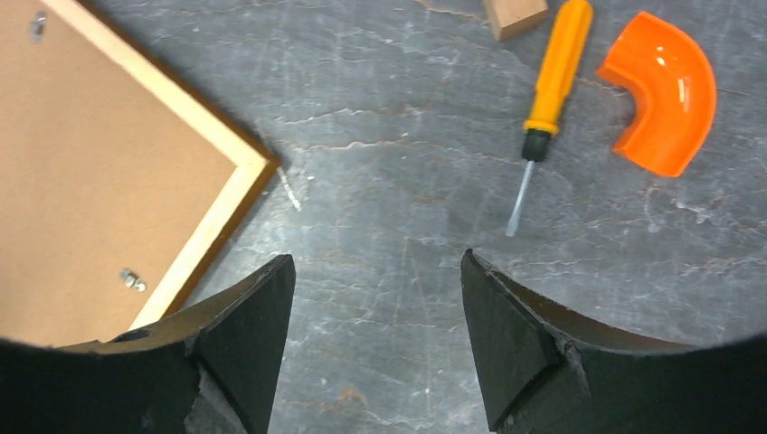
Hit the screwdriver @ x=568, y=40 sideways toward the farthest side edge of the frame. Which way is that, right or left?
Left
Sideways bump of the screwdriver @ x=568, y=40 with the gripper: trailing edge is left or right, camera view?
Left
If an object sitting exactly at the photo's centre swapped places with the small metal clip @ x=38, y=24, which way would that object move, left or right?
Left
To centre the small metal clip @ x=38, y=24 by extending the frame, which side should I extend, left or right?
Left
